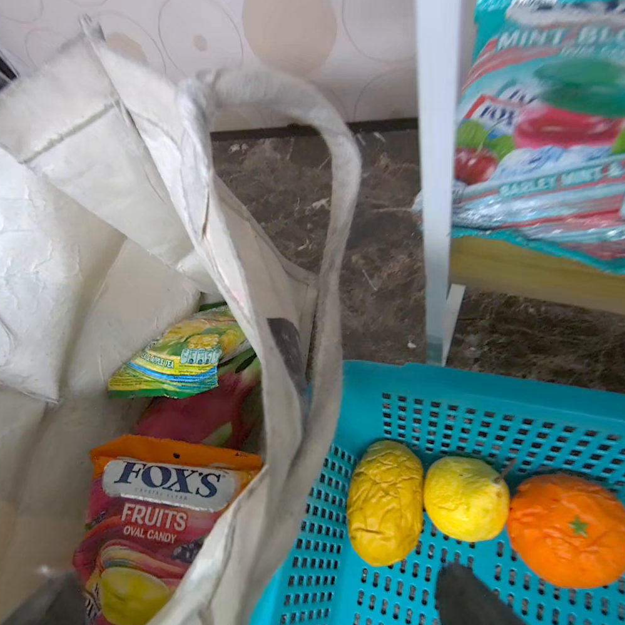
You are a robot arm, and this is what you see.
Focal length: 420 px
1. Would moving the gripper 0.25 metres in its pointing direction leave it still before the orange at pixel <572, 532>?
no
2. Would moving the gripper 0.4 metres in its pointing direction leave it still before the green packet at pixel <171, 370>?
no
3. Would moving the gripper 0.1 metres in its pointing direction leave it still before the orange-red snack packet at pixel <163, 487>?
yes
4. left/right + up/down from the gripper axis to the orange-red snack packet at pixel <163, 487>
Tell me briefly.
Go 0.066 metres left and 0.127 metres down.
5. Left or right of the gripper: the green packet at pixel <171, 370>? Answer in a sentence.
Relative to my fingers, the green packet at pixel <171, 370> is on my left.
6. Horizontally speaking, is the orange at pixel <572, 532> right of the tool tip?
yes
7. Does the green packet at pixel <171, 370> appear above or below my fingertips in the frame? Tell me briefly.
The green packet at pixel <171, 370> appears above the fingertips in the frame.
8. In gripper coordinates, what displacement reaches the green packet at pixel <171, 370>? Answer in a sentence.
It's 0.066 metres left, 0.073 metres down and 0.224 metres forward in the gripper's frame.
